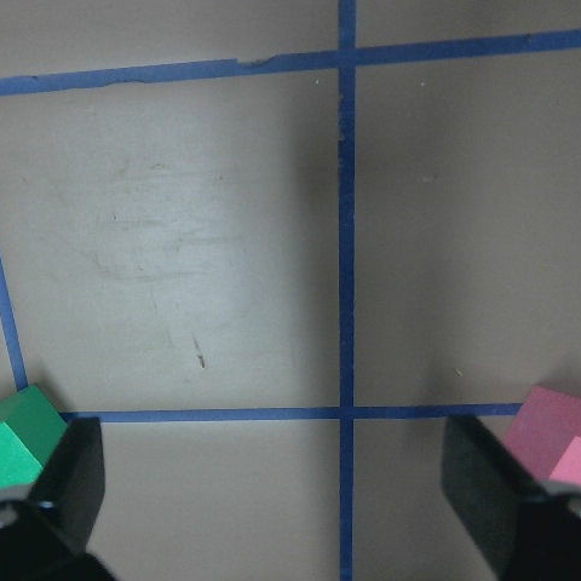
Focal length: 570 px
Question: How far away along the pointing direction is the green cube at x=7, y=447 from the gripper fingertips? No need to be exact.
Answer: 20 cm.

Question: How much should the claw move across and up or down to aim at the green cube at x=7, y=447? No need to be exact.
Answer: 17 cm left, 11 cm down.

